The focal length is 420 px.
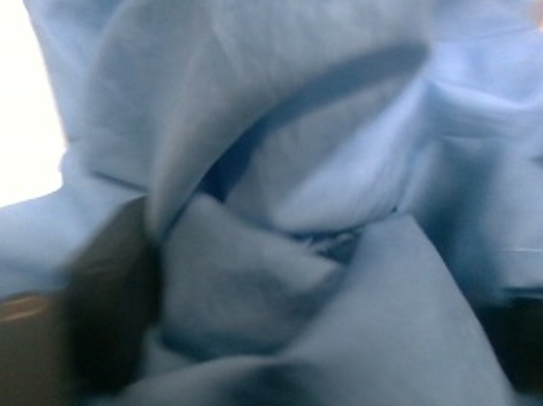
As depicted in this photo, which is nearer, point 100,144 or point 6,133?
point 100,144

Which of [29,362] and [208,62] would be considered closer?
[29,362]

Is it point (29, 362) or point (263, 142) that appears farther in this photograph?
point (263, 142)

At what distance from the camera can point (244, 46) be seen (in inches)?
3.05

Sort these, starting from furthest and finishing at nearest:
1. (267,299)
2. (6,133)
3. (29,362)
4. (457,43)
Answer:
(6,133) > (457,43) > (267,299) > (29,362)

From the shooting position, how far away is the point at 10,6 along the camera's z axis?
120 millimetres

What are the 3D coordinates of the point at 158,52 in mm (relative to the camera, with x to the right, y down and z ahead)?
(-23, -31, 84)

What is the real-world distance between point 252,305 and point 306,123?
0.037 meters

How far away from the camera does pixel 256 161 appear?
82mm

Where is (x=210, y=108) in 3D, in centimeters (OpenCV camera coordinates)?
(-1.2, -1.8, 7.9)

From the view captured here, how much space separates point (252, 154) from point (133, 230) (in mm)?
27

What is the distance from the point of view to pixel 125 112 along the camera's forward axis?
0.090 m

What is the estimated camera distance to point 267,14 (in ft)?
0.253

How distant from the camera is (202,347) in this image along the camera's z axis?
0.077m

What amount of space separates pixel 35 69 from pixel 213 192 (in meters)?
0.078

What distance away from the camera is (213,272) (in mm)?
77

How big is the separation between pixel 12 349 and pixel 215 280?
33 millimetres

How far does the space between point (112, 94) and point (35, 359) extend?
5.7 centimetres

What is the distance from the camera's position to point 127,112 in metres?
0.090

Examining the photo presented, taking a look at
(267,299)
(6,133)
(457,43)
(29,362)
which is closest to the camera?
(29,362)

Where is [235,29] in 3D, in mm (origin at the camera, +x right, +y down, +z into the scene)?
(-7, -32, 77)

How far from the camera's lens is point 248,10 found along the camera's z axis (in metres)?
0.077

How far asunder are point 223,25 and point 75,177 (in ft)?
0.157
